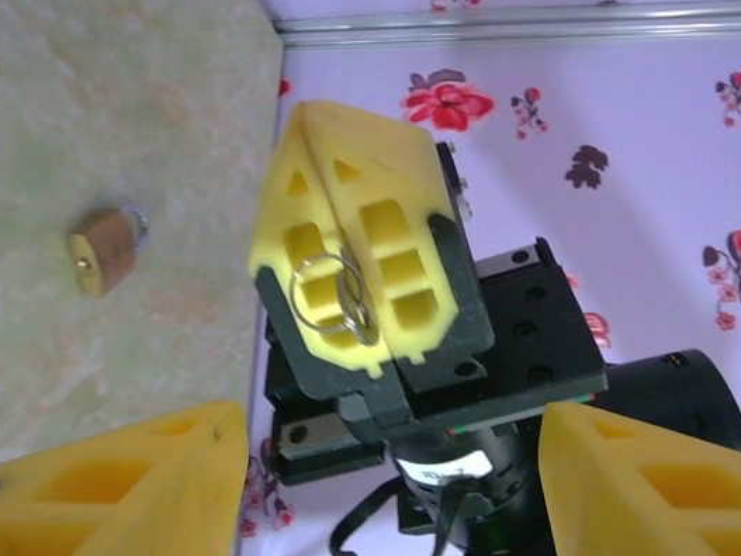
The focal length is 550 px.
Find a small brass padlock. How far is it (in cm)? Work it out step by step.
Pixel: (107, 242)
Endpoints: (84, 220), (131, 271)
Apparent span = √((131 - 84)² + (271 - 220)²) = 69 px
Real span ≈ 4.9 cm
Distance from the camera = focal length · real span / apparent span = 550 · 4.9 / 69 = 39.1 cm
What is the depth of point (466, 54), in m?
0.727
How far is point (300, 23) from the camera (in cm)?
73.8
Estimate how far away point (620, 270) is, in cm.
65.3
